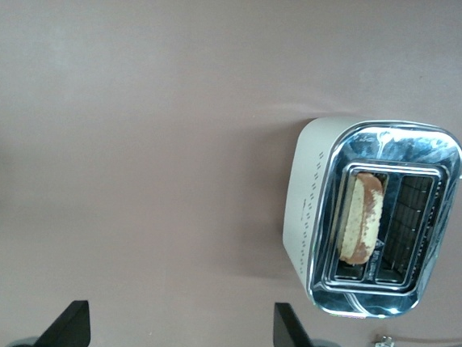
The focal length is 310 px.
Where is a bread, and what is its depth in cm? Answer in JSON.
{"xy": [363, 204], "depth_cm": 33.2}
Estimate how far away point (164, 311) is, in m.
0.618
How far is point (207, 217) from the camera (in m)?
0.562
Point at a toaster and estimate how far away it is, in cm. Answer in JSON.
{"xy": [414, 158], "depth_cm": 34.6}
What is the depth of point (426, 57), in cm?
48.3
